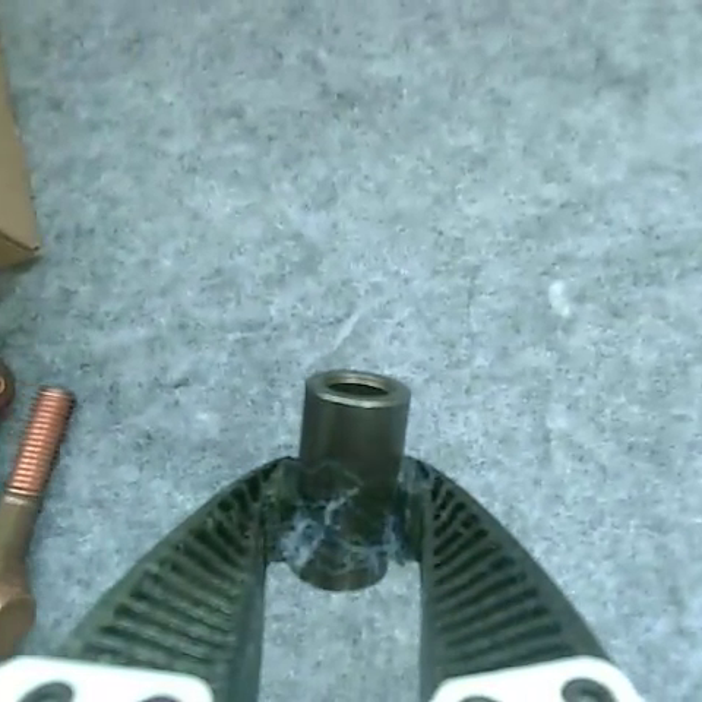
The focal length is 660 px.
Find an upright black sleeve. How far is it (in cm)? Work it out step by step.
Position in the image: (353, 424)
Opposite edges: (332, 591), (352, 370)
Size in the image = sqrt((352 - 332)^2 + (591 - 370)^2) = 222 px
True size ≈ 3.7 cm
Depth = focal length * true size / size in the image = 660 * 3.7 / 222 = 11.0 cm
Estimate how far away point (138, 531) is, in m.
0.168
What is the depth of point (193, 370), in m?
0.174
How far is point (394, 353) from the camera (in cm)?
16.8
